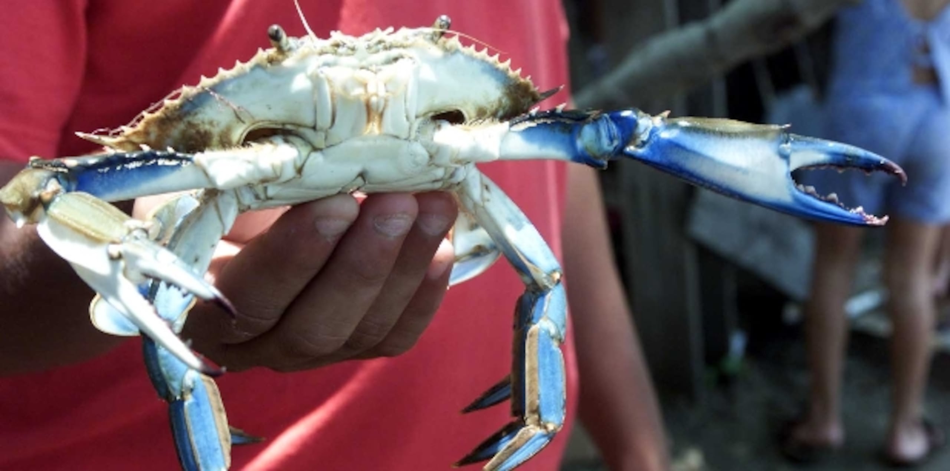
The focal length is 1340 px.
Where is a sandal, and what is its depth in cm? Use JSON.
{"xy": [802, 447], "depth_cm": 285.8}
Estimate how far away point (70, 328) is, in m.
1.105
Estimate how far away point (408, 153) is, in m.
1.054
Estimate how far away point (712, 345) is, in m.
3.306
